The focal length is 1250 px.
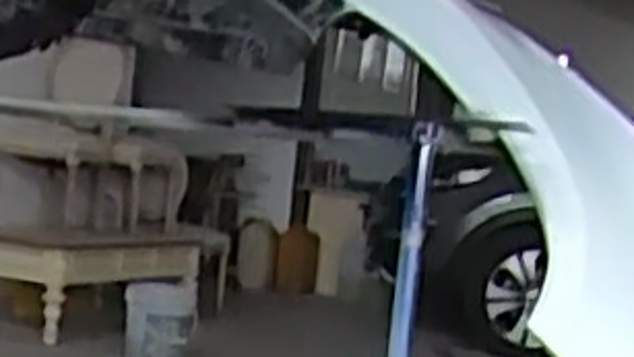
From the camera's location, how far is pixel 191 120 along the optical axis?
5.157 feet

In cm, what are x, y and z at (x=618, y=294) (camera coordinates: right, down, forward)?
(32.6, 12.6, 139.7)

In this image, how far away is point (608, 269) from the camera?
1424mm

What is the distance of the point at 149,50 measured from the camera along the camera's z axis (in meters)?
1.721

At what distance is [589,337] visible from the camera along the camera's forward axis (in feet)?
4.371

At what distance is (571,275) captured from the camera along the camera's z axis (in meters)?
1.377

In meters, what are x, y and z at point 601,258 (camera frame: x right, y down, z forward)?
(0.317, 0.091, 1.436)

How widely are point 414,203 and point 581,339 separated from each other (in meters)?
0.222

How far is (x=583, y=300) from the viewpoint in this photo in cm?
136.0

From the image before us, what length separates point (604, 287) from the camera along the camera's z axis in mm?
1400

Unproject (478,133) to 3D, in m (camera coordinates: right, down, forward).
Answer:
(0.178, -0.050, 1.426)

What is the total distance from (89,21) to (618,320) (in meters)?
0.814

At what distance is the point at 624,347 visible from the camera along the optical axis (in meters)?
1.353

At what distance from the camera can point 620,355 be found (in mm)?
1344
